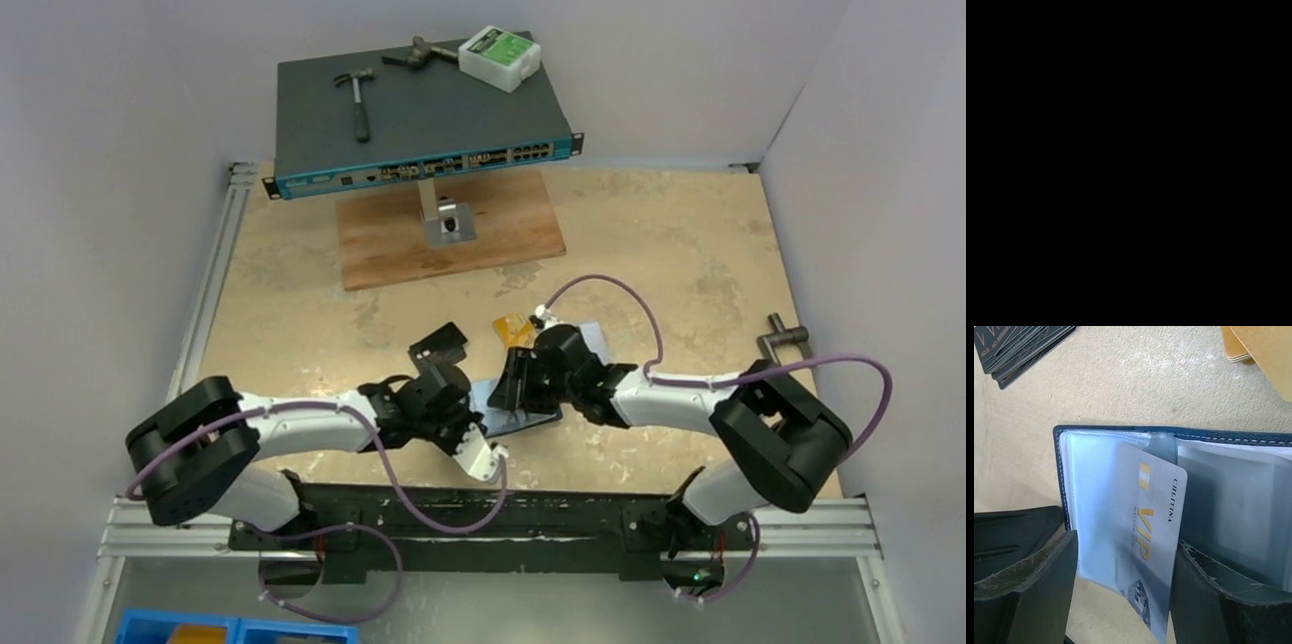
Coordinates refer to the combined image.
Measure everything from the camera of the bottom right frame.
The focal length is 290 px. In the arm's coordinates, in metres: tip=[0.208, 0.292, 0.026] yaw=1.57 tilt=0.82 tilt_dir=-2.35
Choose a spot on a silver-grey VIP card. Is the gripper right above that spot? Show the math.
Silver-grey VIP card: pixel (1147, 525)
Spot straight below the gripper: (1122, 537)
Error right in the image ≈ 0.020 m
Error up in the image ≈ 0.014 m
Image right, in the arm's axes = (cos(yaw), sin(yaw)) = (cos(1.57), sin(1.57)) = (0.001, 1.000)
Image up, in the arm's axes = (-sin(yaw), cos(yaw)) = (-1.000, 0.001)
Move = error right × image right + error up × image up = 0.020 × (0.001, 1.000) + 0.014 × (-1.000, 0.001) = (-0.014, 0.020) m
Goal = tip + move = (0.208, 0.292) + (-0.014, 0.020) = (0.194, 0.312) m
Length of the move = √((-0.014)² + 0.020²) = 0.024 m
Lined up (within 0.02 m)? 0.024 ≥ 0.02, so no
